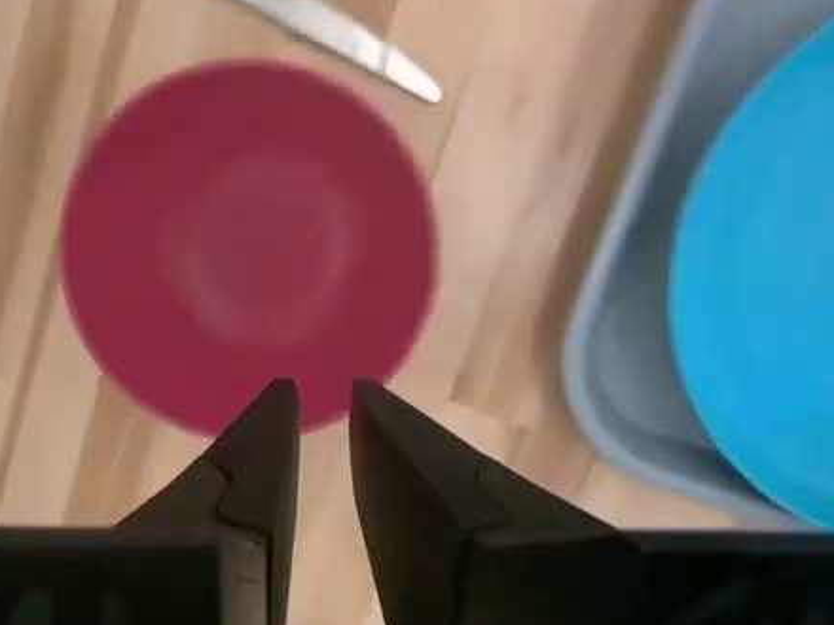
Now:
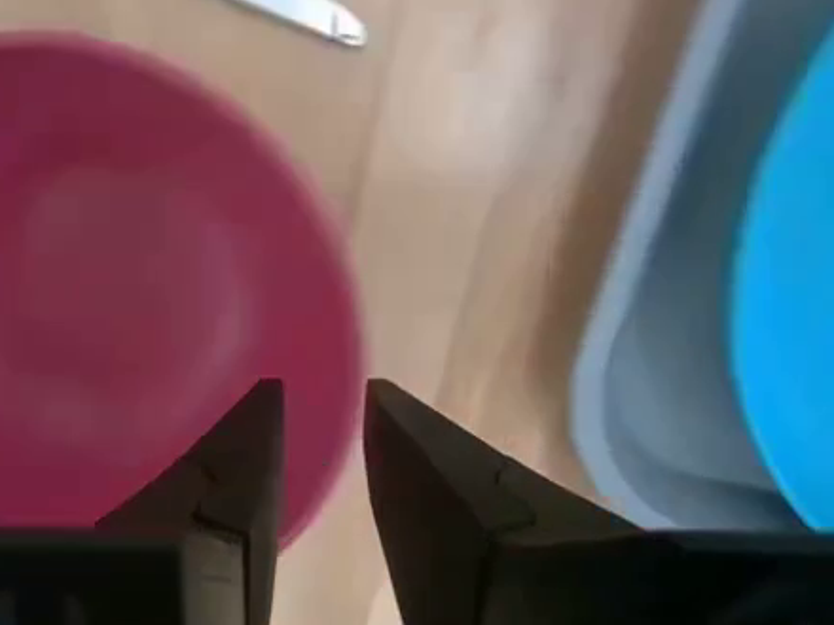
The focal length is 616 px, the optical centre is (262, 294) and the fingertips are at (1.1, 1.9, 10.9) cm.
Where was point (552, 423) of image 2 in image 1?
[547, 386]
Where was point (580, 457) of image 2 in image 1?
[570, 410]
